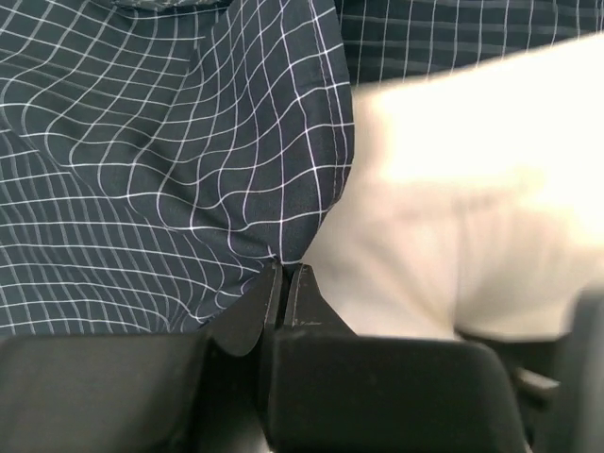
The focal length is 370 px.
Report the depth value at the spot at pixel 496,91.
[A] 9 in
[B] 15 in
[C] 5 in
[D] 25 in
A
Please tell me the depth of the spot at pixel 438,282 as seen from the camera.
[A] 26 in
[B] 9 in
[C] 44 in
[D] 15 in
B
Estimate how far the spot at pixel 362,187 lies from the spot at pixel 536,224 in the physical scene.
[A] 4 in
[B] 7 in
A
Next, the distance between the spot at pixel 496,91 and the spot at pixel 488,274.
[A] 3 in
[B] 13 in
[C] 8 in
[D] 4 in
D
